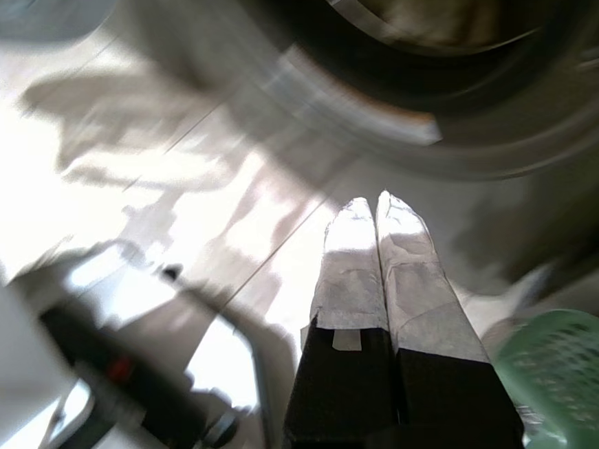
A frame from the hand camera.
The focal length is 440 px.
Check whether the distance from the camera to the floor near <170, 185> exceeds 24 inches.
Yes.
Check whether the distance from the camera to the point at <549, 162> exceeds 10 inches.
Yes.
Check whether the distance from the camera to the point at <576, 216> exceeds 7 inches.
Yes.
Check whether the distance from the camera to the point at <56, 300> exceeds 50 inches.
No.
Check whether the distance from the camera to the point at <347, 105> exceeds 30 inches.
No.
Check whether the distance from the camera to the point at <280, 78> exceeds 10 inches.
Yes.
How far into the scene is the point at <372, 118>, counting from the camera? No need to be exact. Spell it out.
Twenty-two inches.
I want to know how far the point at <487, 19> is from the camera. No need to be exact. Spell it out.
Twenty-one inches.
